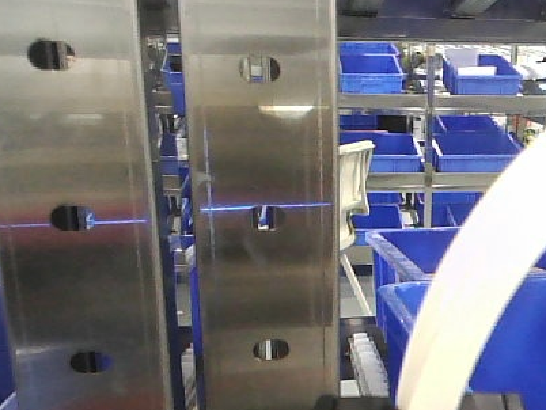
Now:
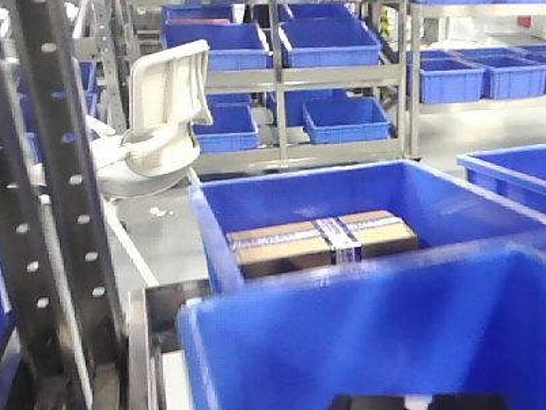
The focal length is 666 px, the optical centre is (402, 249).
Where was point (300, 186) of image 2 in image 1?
hidden
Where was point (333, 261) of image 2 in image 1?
hidden
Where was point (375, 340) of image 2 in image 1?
[537, 342]
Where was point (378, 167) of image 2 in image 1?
hidden
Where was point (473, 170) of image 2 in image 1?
out of view
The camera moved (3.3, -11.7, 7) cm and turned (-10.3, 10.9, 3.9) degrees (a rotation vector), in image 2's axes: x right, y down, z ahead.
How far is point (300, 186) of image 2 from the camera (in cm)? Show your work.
In image 1: hidden, so can't triangulate
Depth ≈ 101.0 cm
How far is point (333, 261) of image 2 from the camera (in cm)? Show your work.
In image 1: hidden, so can't triangulate
Depth ≈ 92.6 cm
